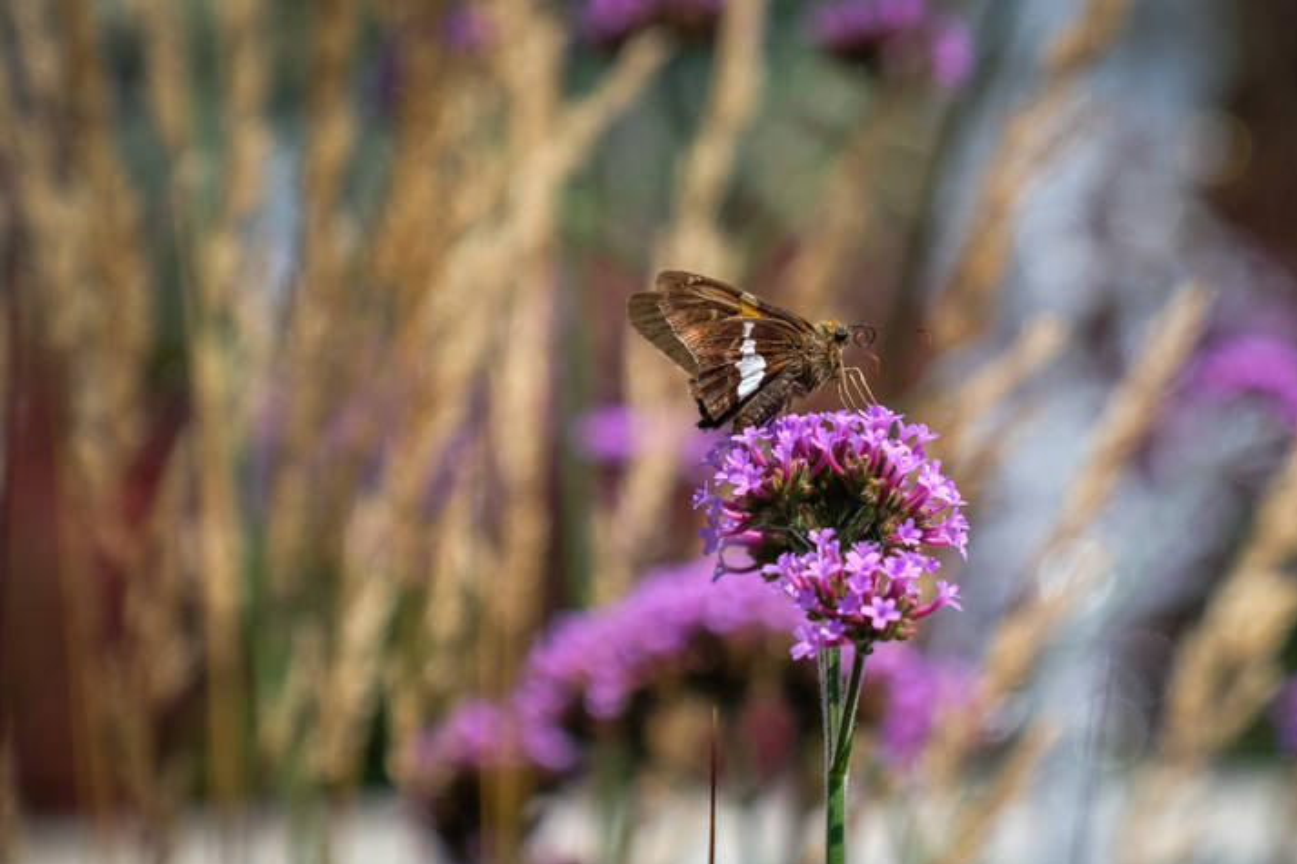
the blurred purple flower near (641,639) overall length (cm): 5
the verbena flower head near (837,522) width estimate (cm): 3
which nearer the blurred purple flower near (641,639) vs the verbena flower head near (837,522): verbena flower head
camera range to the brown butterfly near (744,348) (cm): 33
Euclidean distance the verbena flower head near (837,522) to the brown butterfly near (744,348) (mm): 43
